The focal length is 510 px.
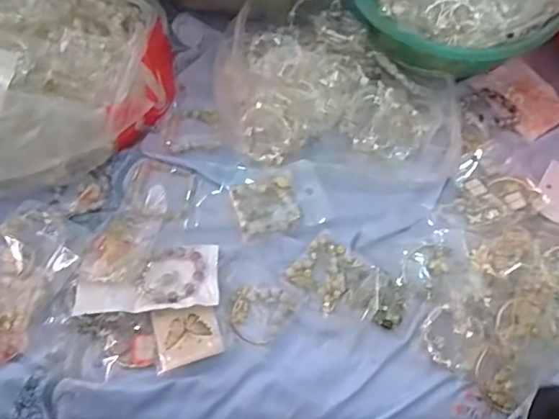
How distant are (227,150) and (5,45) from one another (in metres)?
0.23

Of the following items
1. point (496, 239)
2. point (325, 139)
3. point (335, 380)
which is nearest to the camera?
point (335, 380)

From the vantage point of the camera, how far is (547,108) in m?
0.59

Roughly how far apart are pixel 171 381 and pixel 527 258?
1.133 feet

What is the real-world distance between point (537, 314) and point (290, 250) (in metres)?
0.23

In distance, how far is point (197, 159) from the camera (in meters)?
0.53

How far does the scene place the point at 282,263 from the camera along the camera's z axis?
0.49m

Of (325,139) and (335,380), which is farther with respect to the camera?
(325,139)

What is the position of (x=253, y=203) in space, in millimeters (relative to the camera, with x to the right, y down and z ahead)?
(-26, -6, 515)

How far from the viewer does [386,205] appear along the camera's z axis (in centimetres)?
52.4

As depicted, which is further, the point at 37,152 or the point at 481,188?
the point at 481,188

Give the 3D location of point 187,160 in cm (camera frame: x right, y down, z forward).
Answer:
(-9.4, -5.0, 52.4)

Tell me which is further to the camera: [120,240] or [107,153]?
[107,153]

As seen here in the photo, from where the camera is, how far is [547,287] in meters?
0.48

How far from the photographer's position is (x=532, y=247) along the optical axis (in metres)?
0.49

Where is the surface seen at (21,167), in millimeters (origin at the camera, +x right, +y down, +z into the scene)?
(-234, -38, 463)

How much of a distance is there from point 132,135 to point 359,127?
0.24m

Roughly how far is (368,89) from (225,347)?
309 mm

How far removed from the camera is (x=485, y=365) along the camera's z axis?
45.1 centimetres

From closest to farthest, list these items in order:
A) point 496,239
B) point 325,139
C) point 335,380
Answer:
point 335,380, point 496,239, point 325,139

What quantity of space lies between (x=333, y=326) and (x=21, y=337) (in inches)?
10.69

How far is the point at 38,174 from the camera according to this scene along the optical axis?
1.598 feet

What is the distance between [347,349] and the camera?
0.46 meters
